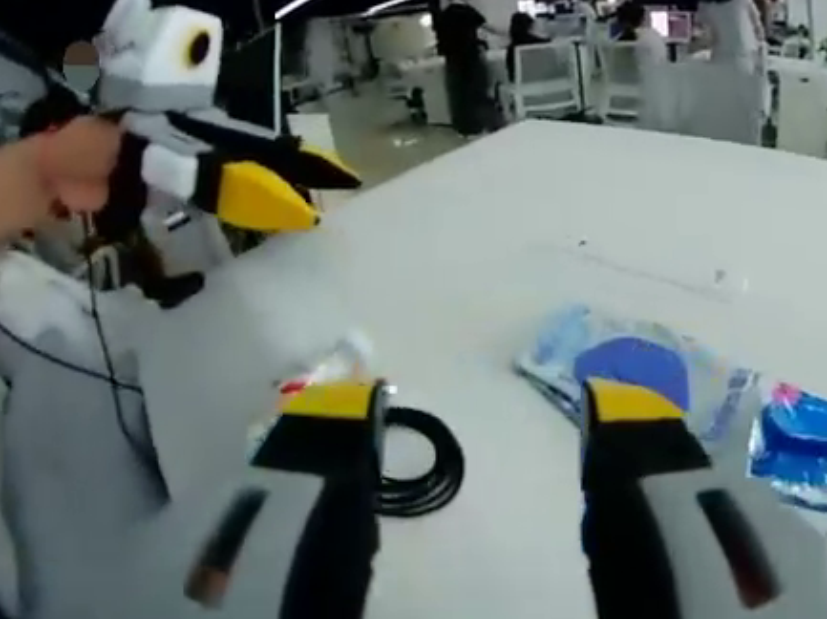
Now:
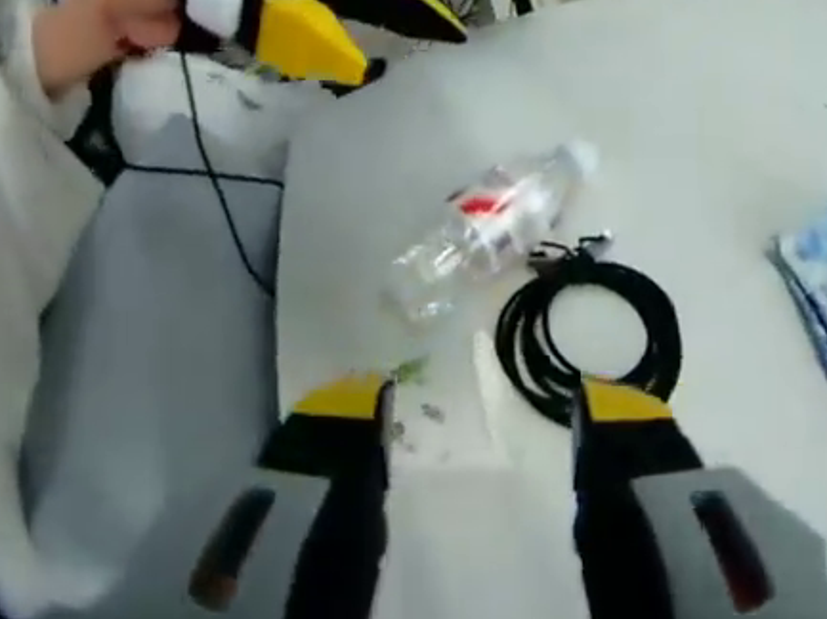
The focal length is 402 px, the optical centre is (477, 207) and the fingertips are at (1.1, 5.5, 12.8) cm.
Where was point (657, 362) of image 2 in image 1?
[447, 464]
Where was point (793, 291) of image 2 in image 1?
[537, 386]
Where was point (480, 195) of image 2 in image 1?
[294, 379]
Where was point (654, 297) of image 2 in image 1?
[433, 424]
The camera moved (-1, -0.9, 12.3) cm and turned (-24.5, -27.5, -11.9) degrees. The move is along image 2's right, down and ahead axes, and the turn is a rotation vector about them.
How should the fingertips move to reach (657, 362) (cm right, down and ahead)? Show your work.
Same point in image 1: (447, 464)
Lens distortion: too large to triangulate
Depth by eye ≈ 19.5 cm
Right of the camera ≈ 10.0 cm
Down from the camera ≈ 8.6 cm
From the fingertips = (right, down, depth) - fingertips = (10.0, 8.6, 19.5) - (1.1, 5.5, 12.8) = (8.9, 3.1, 6.7) cm
Is that point where the fingertips would close? no
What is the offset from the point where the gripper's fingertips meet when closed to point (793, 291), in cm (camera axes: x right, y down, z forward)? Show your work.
Same point in image 1: (537, 386)
Lens distortion: too large to triangulate
Depth by eye ≈ 19.9 cm
Right of the camera ≈ 20.8 cm
Down from the camera ≈ 5.5 cm
From the fingertips = (right, down, depth) - fingertips = (20.8, 5.5, 19.9) - (1.1, 5.5, 12.8) = (19.7, 0.0, 7.1) cm
Is that point where the fingertips would close? no
